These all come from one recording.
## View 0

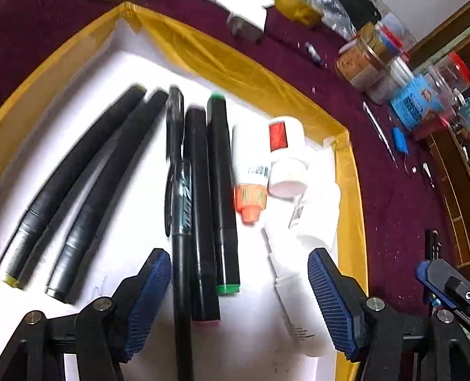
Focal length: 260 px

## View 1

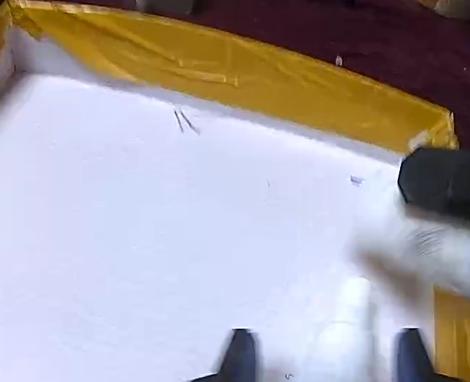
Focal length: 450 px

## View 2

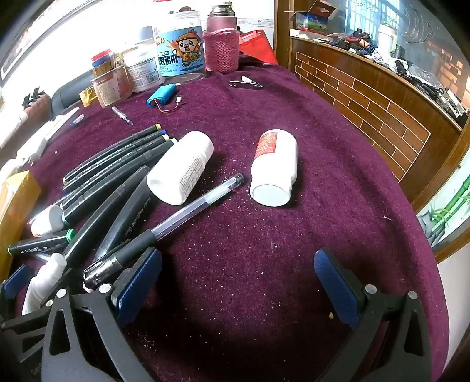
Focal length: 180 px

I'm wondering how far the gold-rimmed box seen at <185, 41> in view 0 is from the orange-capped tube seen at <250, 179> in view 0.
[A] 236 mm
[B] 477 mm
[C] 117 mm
C
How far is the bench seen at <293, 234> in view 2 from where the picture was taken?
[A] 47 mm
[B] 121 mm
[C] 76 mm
B
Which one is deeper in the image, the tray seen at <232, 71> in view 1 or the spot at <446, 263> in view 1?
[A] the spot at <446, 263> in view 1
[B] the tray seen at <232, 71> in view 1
B
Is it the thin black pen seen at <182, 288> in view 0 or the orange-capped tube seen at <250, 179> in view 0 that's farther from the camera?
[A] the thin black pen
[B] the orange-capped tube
B
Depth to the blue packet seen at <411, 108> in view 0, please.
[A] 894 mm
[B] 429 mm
B
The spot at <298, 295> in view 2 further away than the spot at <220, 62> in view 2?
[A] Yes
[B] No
B
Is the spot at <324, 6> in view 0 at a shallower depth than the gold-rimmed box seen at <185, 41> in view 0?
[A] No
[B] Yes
A
